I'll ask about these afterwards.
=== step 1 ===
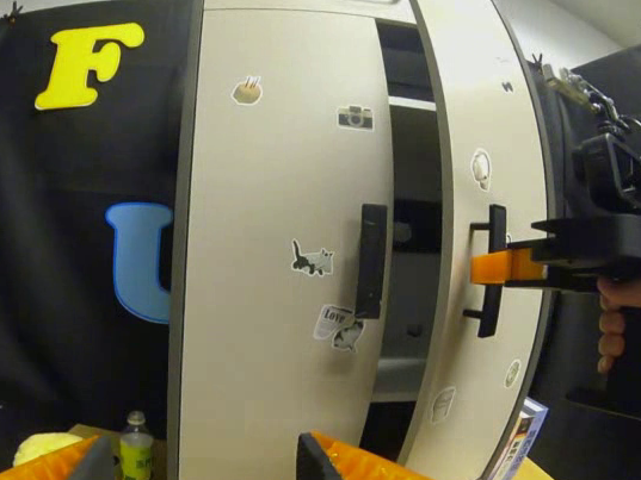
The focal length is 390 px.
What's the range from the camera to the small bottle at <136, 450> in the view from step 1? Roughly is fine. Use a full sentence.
Relative to the camera, the small bottle at <136, 450> in the view from step 1 sits at a depth of 53 cm.
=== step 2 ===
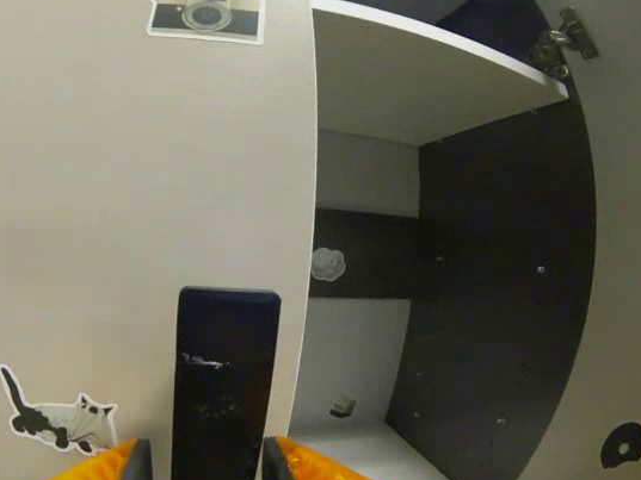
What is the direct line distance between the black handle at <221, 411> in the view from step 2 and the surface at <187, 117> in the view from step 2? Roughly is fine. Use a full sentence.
Measured point to point, the black handle at <221, 411> in the view from step 2 and the surface at <187, 117> in the view from step 2 are 12 cm apart.
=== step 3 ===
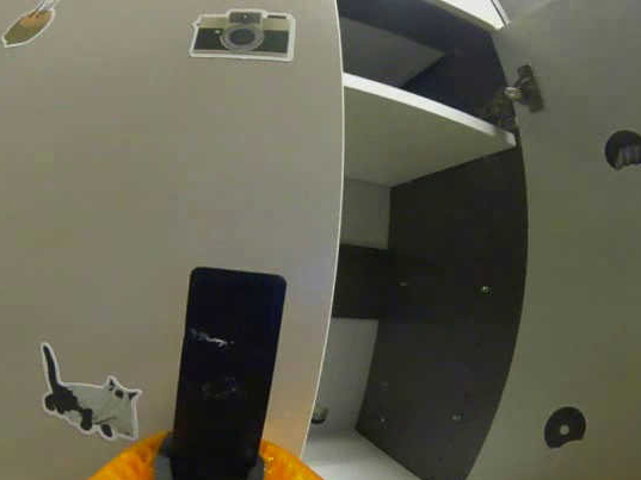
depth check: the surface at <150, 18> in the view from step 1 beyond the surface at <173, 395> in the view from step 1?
yes
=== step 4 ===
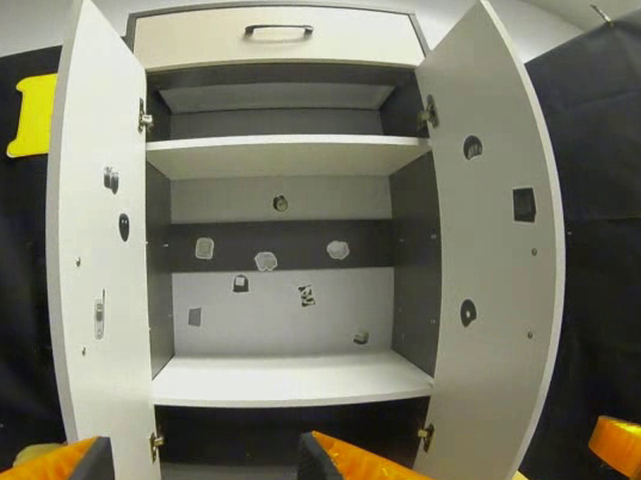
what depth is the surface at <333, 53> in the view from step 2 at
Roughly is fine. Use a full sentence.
The z-distance from the camera to the surface at <333, 53> in the view from step 2 is 27 cm.
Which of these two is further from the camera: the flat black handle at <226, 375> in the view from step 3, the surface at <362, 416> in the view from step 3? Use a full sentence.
Of the flat black handle at <226, 375> in the view from step 3 and the surface at <362, 416> in the view from step 3, the more distant from the viewpoint is the surface at <362, 416> in the view from step 3.
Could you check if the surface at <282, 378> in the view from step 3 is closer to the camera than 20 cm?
yes
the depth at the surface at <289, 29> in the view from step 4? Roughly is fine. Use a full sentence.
The image puts the surface at <289, 29> in the view from step 4 at a depth of 56 cm.
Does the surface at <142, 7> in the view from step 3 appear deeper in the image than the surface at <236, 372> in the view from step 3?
yes
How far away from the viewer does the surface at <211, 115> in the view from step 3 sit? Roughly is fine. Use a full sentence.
The range from the camera to the surface at <211, 115> in the view from step 3 is 16 cm.
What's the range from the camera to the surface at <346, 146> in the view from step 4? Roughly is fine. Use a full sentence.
The camera is separated from the surface at <346, 146> in the view from step 4 by 61 cm.
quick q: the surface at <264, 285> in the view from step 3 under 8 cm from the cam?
no
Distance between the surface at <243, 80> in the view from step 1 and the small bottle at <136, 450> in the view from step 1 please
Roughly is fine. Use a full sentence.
The vector from the surface at <243, 80> in the view from step 1 to the small bottle at <136, 450> in the view from step 1 has a length of 72 cm.
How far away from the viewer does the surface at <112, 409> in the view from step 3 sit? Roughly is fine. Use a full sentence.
From the lens, the surface at <112, 409> in the view from step 3 is about 13 cm away.
